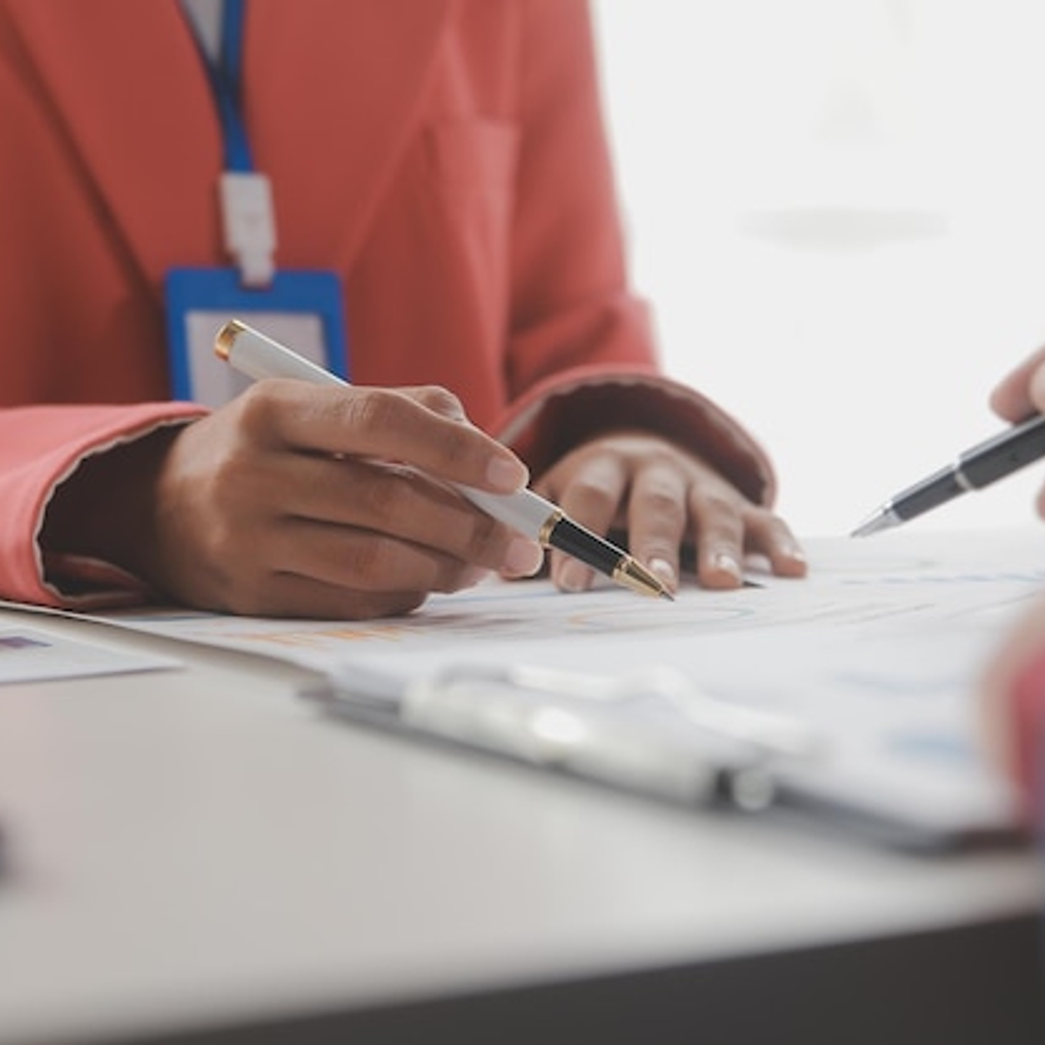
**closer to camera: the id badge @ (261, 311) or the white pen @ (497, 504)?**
The white pen.

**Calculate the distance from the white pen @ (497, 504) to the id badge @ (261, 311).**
About 31.6 cm.

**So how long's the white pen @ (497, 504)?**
About 13.1 cm.

